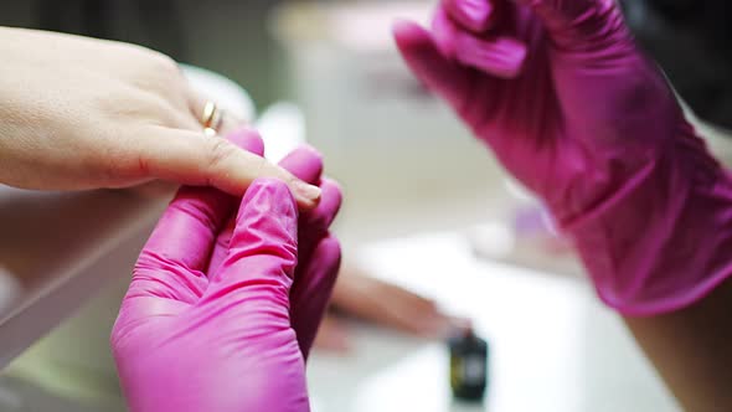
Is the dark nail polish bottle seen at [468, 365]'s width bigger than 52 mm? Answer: nope
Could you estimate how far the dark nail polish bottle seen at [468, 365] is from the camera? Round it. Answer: roughly 84 cm
